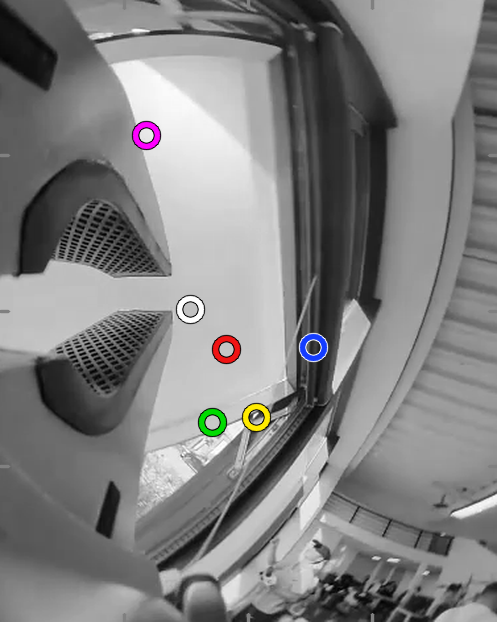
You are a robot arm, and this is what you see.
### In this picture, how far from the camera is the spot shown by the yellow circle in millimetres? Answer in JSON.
{"result_mm": 535}

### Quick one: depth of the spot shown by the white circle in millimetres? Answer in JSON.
{"result_mm": 369}

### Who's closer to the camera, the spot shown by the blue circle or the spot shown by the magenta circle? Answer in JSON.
{"result": "spot shown by the magenta circle"}

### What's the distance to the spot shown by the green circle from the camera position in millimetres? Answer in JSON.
{"result_mm": 517}

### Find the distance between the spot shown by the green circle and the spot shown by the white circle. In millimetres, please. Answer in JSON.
{"result_mm": 341}

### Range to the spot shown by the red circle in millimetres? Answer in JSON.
{"result_mm": 449}

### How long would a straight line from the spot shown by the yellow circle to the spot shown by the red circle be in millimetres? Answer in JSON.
{"result_mm": 238}

